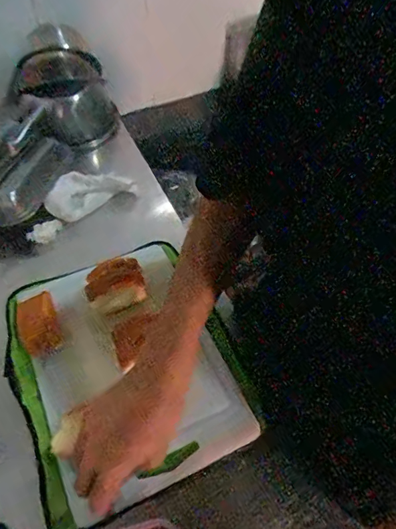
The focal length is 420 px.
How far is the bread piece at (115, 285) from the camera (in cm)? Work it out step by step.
Opposite edges: (85, 295), (143, 276)
True span ≈ 9.1 cm
Apparent span = √((143 − 85)² + (295 − 276)²) = 61 px
Distance = focal length × true span ÷ apparent span = 420 × 9.1 ÷ 61 = 62.7 cm
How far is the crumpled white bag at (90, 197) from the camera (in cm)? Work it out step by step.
Opposite edges: (51, 214), (129, 178)
True span ≈ 16.2 cm
Apparent span = √((129 − 51)² + (214 − 178)²) = 86 px
Distance = focal length × true span ÷ apparent span = 420 × 16.2 ÷ 86 = 79.1 cm
